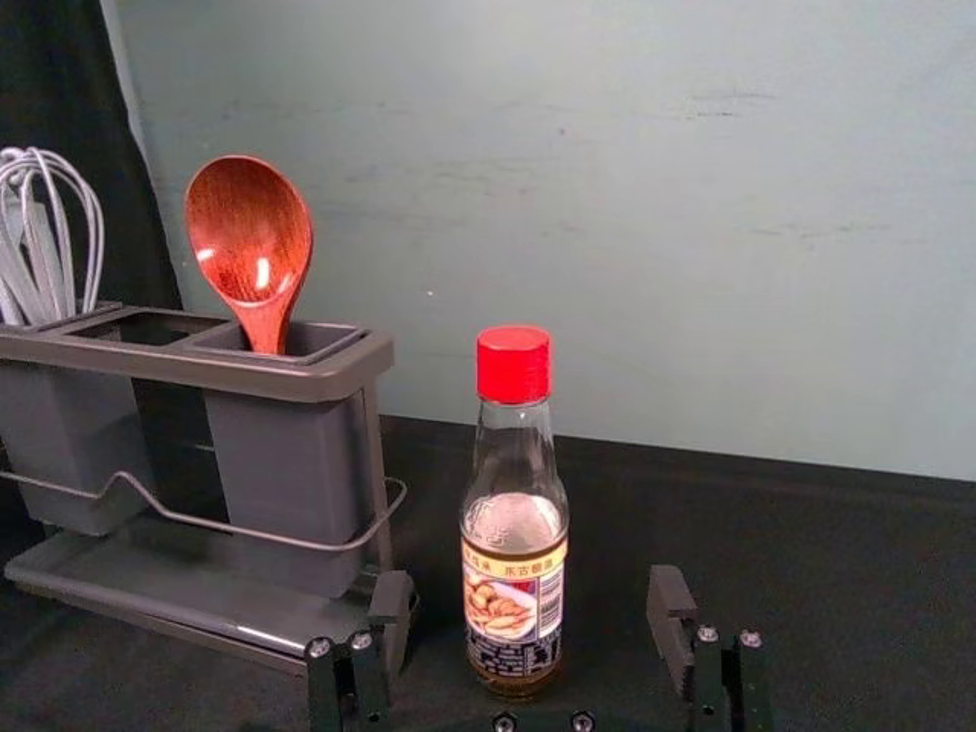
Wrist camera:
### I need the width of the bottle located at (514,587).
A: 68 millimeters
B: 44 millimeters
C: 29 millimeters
B

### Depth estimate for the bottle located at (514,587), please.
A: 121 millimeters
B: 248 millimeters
B

